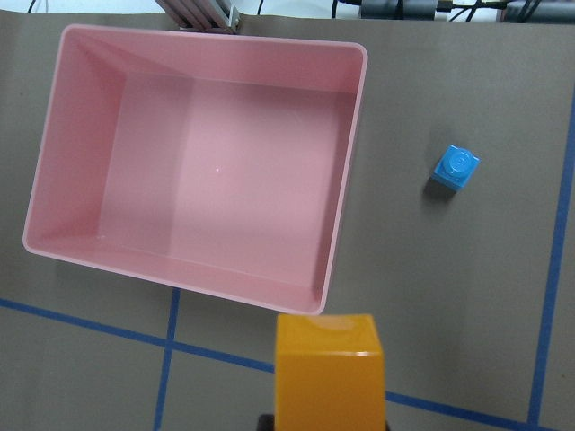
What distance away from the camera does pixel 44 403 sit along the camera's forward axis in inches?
20.95

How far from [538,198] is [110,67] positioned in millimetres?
500

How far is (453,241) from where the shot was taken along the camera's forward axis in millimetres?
429

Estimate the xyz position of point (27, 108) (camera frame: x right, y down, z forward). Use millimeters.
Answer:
(-360, -146, 570)

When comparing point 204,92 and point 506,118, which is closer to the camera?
point 506,118

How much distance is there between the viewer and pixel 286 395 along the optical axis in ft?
0.433

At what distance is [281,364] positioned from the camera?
0.132 metres

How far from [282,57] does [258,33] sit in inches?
4.18

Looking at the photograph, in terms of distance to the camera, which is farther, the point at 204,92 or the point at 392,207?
the point at 204,92

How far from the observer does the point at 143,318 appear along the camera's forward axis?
0.507 m

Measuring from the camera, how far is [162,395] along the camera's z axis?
1.627 feet

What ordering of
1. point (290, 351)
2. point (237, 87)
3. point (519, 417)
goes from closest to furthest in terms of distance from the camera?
point (290, 351) < point (519, 417) < point (237, 87)

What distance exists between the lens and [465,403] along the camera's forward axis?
1.366 feet

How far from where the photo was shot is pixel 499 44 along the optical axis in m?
0.431

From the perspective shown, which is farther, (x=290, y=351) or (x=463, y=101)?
(x=463, y=101)

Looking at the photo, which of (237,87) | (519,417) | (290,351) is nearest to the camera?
(290,351)

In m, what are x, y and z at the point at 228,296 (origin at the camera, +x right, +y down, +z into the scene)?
(-0.054, 0.075, 0.374)

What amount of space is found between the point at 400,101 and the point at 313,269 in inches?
8.16

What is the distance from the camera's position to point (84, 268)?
0.531 metres

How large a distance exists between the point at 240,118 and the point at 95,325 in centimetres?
31.5

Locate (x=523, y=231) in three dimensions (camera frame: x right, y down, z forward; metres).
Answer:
(0.234, 0.017, 0.414)

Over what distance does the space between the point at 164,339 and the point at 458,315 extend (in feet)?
1.096

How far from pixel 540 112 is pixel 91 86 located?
489mm
